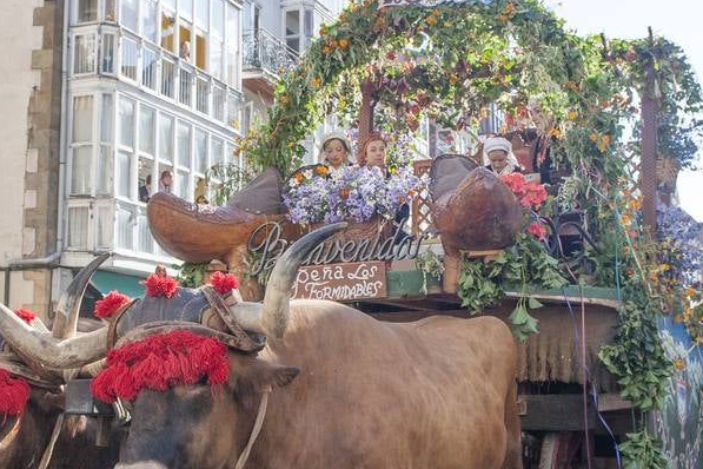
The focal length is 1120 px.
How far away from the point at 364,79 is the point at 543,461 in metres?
3.20

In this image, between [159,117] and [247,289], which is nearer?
[247,289]

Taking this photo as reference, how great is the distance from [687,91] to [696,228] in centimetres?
103

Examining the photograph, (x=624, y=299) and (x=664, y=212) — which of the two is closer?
(x=624, y=299)

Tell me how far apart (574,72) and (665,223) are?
1.56m

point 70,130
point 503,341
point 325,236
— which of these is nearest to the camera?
point 325,236

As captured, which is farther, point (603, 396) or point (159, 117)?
point (159, 117)

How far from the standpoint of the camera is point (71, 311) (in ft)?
16.7

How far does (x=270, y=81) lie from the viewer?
2717 cm

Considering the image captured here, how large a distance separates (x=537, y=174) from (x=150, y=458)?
13.4 ft

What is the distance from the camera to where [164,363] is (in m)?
4.16

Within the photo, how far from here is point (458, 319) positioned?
6.54m

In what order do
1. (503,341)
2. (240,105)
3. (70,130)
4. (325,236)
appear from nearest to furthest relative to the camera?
(325,236) → (503,341) → (70,130) → (240,105)

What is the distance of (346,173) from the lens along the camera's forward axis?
755 cm

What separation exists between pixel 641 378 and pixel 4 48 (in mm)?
18779

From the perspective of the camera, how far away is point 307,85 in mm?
8523

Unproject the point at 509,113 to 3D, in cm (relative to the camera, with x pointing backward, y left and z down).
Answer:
(-871, -122, -93)

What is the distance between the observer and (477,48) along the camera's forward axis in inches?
326

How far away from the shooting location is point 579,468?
763 centimetres

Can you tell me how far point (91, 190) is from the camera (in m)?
22.0

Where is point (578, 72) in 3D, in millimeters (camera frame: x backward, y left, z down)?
(-7593, -1525, -1090)

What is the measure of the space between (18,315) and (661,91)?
5082 millimetres

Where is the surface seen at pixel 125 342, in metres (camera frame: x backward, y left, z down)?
(-4.35, 0.88, 0.42)
